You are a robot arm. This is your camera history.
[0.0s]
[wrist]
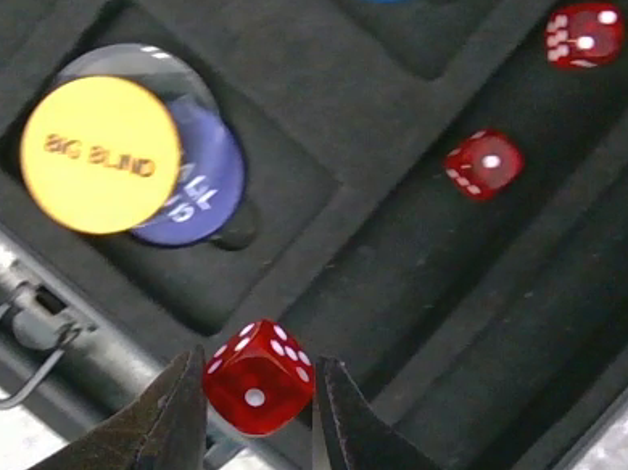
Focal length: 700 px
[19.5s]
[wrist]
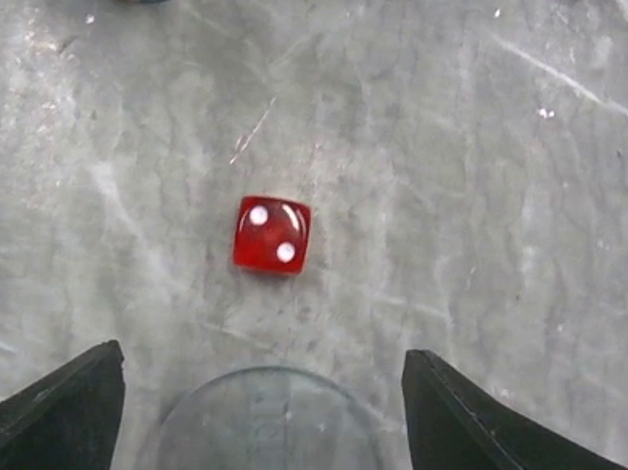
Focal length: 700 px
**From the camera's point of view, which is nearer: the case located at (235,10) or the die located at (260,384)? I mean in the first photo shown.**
die

